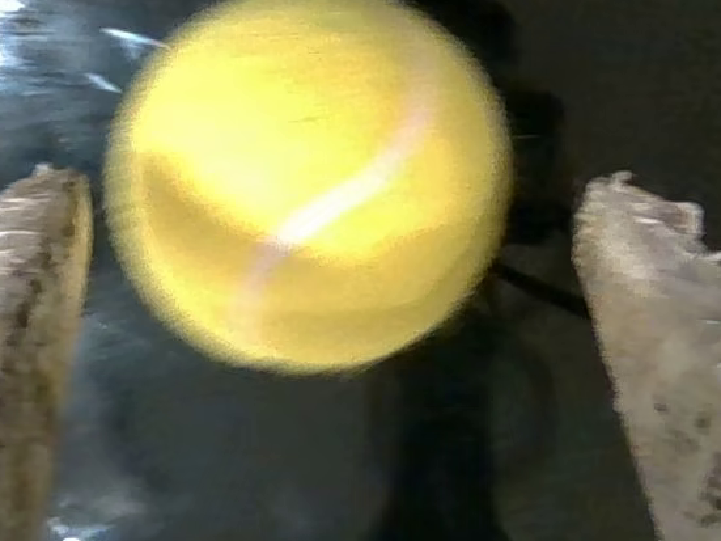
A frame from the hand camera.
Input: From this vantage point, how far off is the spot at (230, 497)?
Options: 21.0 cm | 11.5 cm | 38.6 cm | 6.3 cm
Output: 21.0 cm
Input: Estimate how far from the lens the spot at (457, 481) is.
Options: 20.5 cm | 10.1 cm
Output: 20.5 cm
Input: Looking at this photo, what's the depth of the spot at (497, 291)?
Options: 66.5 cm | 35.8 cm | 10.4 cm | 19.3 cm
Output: 19.3 cm
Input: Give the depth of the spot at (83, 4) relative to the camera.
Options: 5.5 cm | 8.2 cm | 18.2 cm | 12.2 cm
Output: 18.2 cm
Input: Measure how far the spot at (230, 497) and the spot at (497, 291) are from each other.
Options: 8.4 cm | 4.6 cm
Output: 8.4 cm
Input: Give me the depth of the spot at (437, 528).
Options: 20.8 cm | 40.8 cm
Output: 20.8 cm
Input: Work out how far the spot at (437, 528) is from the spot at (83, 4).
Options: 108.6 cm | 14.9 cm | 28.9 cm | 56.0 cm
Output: 14.9 cm
